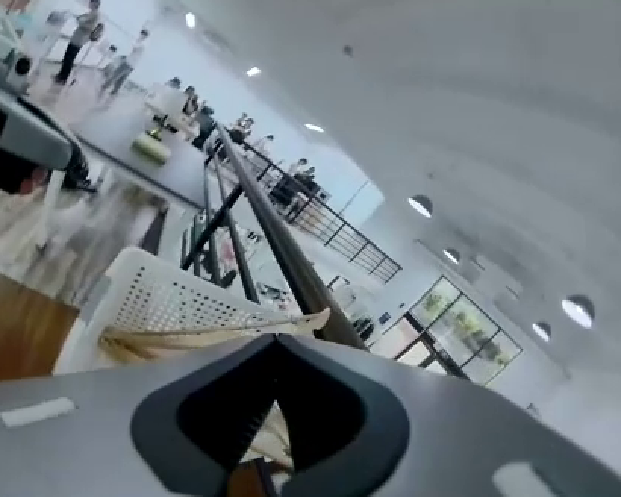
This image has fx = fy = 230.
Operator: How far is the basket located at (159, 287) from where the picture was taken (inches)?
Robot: 13.6 inches.
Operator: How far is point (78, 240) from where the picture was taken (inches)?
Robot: 44.1 inches.
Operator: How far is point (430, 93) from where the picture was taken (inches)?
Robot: 118.2 inches.
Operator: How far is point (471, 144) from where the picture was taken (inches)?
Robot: 131.2 inches.
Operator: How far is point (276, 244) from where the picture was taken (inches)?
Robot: 29.0 inches.
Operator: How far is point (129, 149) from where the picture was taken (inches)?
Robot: 37.0 inches.
